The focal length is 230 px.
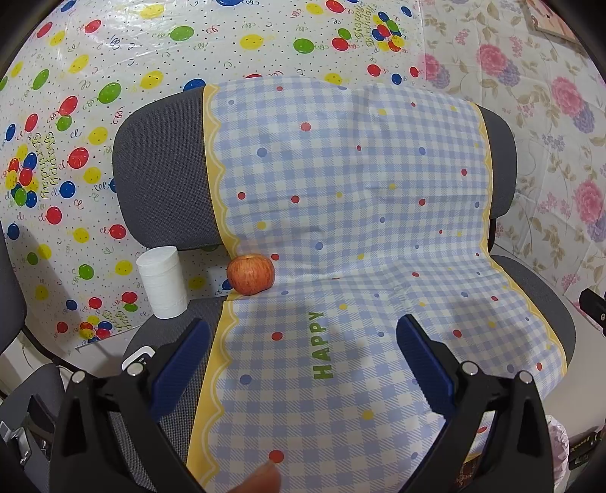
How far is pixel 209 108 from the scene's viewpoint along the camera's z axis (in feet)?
0.977

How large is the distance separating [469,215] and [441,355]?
0.493 meters

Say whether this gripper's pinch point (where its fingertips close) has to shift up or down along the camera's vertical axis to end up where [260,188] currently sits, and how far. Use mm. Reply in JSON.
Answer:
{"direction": "up", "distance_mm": 139}

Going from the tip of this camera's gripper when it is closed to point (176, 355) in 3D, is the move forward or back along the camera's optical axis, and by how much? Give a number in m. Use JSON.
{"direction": "back", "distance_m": 0.056}

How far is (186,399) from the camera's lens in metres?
0.225

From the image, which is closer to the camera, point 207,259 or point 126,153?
point 126,153

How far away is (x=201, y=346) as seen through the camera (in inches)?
3.79

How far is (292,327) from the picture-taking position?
1.063 feet

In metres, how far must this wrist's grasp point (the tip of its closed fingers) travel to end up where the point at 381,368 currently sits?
0.180

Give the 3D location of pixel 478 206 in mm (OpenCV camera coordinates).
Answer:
(400, -111, 411)

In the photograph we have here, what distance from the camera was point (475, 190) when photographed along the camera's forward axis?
0.394 metres

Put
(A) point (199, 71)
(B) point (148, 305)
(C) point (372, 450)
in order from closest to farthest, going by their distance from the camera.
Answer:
(C) point (372, 450)
(A) point (199, 71)
(B) point (148, 305)

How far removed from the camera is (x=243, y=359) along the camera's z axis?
0.281m

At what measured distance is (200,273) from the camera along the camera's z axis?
556mm

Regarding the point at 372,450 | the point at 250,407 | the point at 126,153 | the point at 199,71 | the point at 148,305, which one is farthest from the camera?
the point at 148,305

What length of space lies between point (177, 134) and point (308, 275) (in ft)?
1.132

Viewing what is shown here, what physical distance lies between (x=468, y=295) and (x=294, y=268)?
1.101ft

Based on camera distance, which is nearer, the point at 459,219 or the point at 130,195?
the point at 130,195

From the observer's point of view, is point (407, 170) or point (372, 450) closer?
point (372, 450)

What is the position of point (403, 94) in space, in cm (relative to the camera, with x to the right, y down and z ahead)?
(19.3, -30.6, 33.4)

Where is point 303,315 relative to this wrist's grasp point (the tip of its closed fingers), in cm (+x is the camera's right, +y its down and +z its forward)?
(0.1, 5.5, 21.1)

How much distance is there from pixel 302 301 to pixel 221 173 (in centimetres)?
23.9

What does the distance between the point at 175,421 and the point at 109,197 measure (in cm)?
45.5

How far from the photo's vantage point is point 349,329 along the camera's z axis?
30.6 centimetres

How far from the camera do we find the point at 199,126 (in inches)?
11.89

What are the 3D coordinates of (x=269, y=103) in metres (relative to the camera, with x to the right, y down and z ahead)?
(-0.052, -0.238, 0.308)

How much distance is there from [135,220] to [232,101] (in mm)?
260
